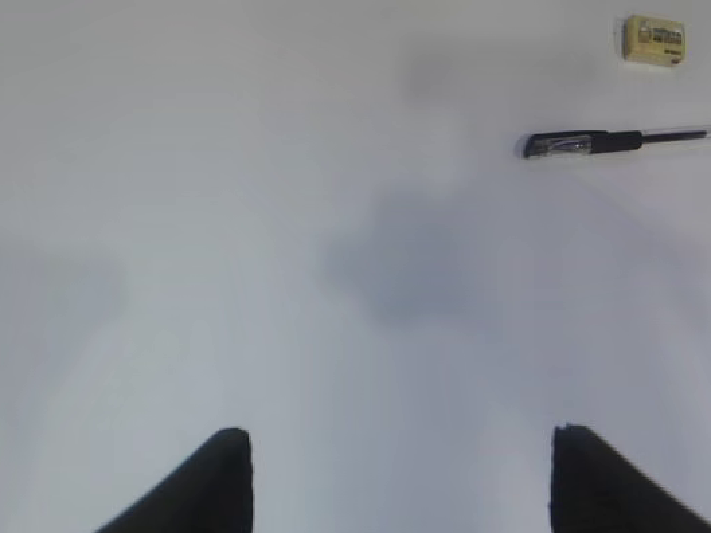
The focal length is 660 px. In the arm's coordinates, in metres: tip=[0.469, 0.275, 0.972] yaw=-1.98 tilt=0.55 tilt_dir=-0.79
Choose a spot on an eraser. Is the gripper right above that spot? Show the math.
Eraser: at (653, 38)
Going straight down, the gripper lands at: (302, 424)
Error right in the image: about 0.188 m
Error up in the image: about 0.211 m
Image right, in the arm's axes = (cos(yaw), sin(yaw)) = (cos(-1.98), sin(-1.98)) = (-0.398, -0.917)
Image up, in the arm's axes = (-sin(yaw), cos(yaw)) = (0.917, -0.398)
Move = error right * image right + error up * image up = 0.188 * (-0.398, -0.917) + 0.211 * (0.917, -0.398) = (0.119, -0.256) m
Goal = tip + move = (0.469, 0.275) + (0.119, -0.256) = (0.588, 0.019) m
Distance to move = sqrt(0.119^2 + (-0.256)^2) = 0.282 m
Lined up (within 0.02 m)? 0.282 >= 0.02, so no
